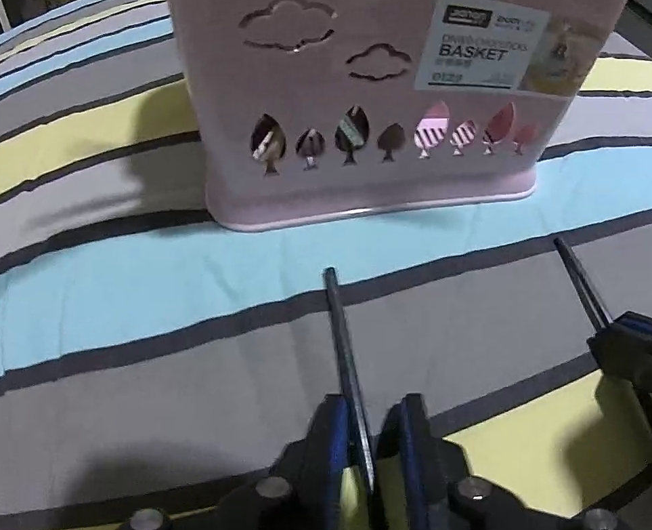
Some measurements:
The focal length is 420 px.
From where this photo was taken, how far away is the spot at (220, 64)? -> 10.2 cm
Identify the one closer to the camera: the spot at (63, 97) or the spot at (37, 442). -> the spot at (37, 442)
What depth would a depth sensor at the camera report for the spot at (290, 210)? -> 15.3 cm
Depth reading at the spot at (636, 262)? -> 15.1 cm
